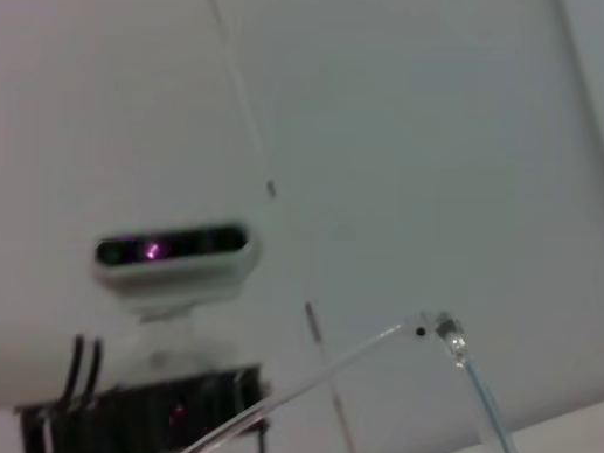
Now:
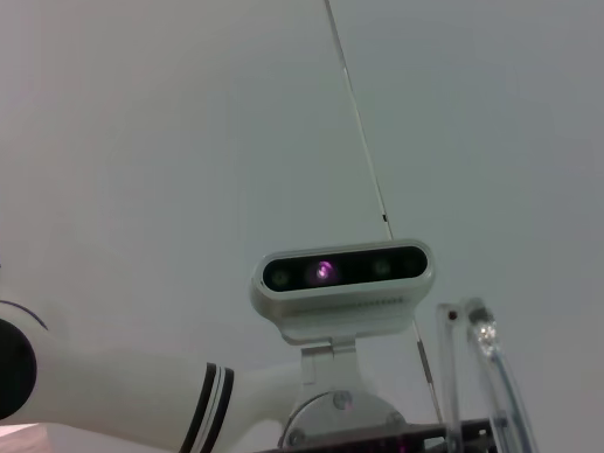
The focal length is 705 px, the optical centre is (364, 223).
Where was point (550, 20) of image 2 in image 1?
[418, 0]
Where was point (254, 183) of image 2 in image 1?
[130, 156]
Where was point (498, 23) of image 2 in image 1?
[369, 2]
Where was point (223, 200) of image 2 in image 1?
[99, 172]
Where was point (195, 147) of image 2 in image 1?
[68, 119]
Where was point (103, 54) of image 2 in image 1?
out of view
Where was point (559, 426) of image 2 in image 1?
[426, 378]
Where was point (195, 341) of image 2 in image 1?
[74, 313]
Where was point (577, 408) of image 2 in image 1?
[443, 360]
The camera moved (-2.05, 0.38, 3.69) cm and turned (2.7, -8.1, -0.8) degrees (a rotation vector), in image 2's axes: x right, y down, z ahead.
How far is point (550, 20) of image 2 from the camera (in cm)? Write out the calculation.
In image 1: (418, 0)
Lens distortion: small
Corrected for the turn = (418, 0) rotated by (-2.7, 8.1, 0.8) degrees = (522, 33)
Parallax in x = 522 - 550 = -28 px
Pixels from centre = 522 - 364 = 158 px
Depth = (focal length * move right - pixels from centre * move ahead) / parallax = (705 * (-2.05) - 158 * 3.69) / (-28) = (-1445.25 - 583.02) / (-28) = -2028.27 / (-28) = 72.4 cm
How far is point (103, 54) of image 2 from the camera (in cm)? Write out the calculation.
In image 1: out of view, so can't triangulate
Estimated depth: about 72.5 cm
